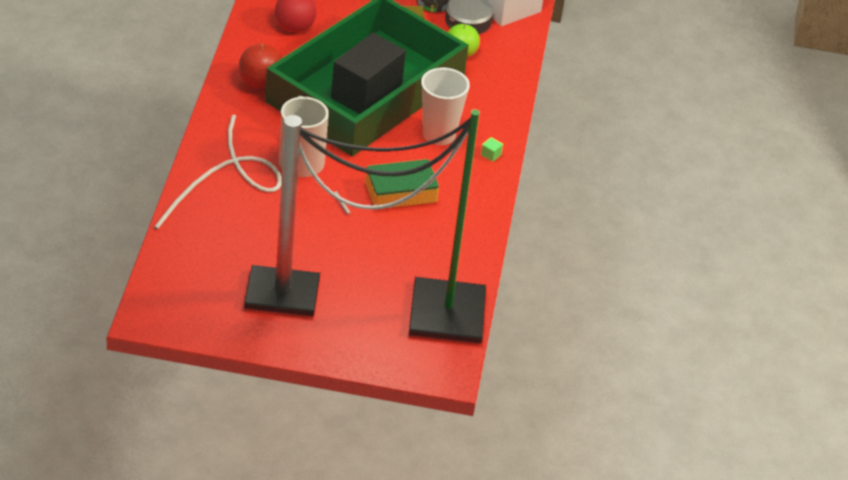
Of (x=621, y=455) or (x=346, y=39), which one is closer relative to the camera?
(x=346, y=39)

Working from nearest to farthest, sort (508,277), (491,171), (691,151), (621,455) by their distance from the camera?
(491,171)
(621,455)
(508,277)
(691,151)

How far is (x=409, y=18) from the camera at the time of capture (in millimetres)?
3713

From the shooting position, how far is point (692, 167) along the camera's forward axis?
4841 millimetres

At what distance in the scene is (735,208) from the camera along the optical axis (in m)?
4.752

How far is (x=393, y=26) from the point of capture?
3752 millimetres

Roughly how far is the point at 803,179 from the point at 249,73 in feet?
5.638

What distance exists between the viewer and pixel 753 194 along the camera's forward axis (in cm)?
479.2

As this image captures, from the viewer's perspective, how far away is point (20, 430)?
4095 mm

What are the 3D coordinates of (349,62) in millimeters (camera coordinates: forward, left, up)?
(3579, 126, 301)

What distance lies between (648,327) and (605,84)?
80.4 cm

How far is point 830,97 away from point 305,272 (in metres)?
2.155

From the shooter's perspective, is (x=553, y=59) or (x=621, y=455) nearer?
(x=621, y=455)

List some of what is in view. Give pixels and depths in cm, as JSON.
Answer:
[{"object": "cup", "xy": [442, 102], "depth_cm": 349.7}, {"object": "can", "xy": [469, 14], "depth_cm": 378.8}]

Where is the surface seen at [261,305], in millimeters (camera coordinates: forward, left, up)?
(3245, 250, -101)

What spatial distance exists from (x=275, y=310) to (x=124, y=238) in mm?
1326

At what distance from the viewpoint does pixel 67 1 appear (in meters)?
5.077

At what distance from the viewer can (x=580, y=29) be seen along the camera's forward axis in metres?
5.179
